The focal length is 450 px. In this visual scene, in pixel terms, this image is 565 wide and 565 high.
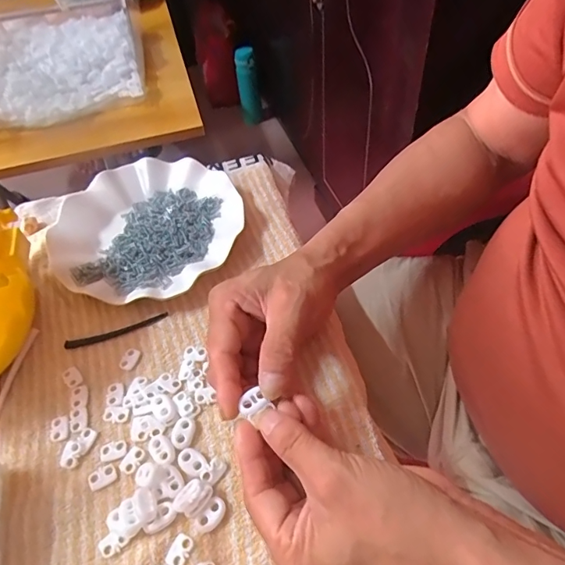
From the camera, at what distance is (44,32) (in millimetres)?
705

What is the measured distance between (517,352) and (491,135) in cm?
19.8

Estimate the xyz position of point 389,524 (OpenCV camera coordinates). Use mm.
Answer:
(50, 114, 212)

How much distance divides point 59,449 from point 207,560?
0.133 meters

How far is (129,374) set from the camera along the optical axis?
357mm

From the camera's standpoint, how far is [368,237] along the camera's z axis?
36.1 cm

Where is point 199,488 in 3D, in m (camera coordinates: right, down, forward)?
(-0.054, 0.133, 0.290)

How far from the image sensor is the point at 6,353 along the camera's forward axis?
1.132 ft

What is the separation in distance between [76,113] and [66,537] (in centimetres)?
50.2

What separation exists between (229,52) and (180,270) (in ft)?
4.280

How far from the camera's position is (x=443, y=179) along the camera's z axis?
0.396 metres

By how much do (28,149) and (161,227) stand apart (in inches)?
10.73

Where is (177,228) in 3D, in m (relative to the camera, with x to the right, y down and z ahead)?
(-0.101, -0.052, 0.432)

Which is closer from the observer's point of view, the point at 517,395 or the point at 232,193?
the point at 517,395

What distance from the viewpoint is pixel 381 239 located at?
0.367m

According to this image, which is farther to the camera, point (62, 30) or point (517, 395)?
point (62, 30)

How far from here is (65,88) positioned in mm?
619

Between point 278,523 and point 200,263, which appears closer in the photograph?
point 278,523

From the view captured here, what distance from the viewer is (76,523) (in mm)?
295

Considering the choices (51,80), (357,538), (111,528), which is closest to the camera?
(357,538)

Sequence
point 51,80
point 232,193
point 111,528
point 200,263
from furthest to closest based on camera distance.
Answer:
point 51,80 → point 232,193 → point 200,263 → point 111,528

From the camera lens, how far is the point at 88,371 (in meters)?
0.361

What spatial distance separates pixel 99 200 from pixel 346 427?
1.130 ft
